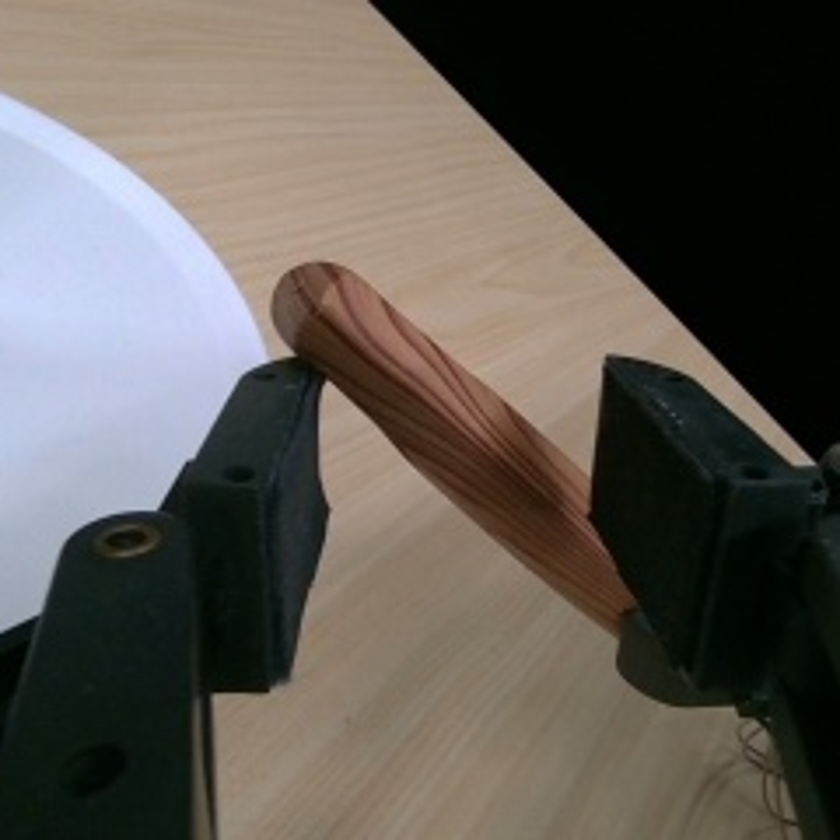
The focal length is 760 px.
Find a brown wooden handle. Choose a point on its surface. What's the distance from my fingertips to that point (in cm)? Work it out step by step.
Where the fingertips would meet: at (477, 433), depth ~ 11.2 cm
Brown wooden handle: at (467, 442), depth ~ 11.0 cm
Ahead = object depth - fingertip depth = 11.0 - 11.2 = -0.2 cm
Right of the fingertips ~ -0.2 cm
Down from the fingertips ~ 0.1 cm
Straight-line distance = sqrt(ahead**2 + right**2 + down**2) = sqrt((-0.2)**2 + (-0.2)**2 + 0.1**2) = 0.3 cm
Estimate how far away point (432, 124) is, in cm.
42.7
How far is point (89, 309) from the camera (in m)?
0.205
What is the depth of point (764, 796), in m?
0.248
